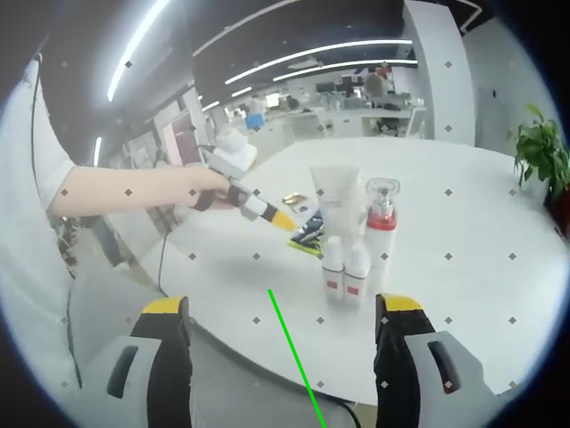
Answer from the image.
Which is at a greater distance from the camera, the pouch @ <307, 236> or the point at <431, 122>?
the point at <431, 122>
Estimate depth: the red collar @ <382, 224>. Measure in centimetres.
19.2 centimeters
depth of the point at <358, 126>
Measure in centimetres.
204.9 centimeters
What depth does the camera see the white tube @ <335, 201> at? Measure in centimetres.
22.0 centimeters
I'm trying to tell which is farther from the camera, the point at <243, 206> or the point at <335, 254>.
the point at <243, 206>
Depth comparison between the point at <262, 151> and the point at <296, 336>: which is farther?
the point at <262, 151>
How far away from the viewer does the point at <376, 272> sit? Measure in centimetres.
23.6 centimeters
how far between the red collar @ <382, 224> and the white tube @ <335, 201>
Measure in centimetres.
6.2 centimeters
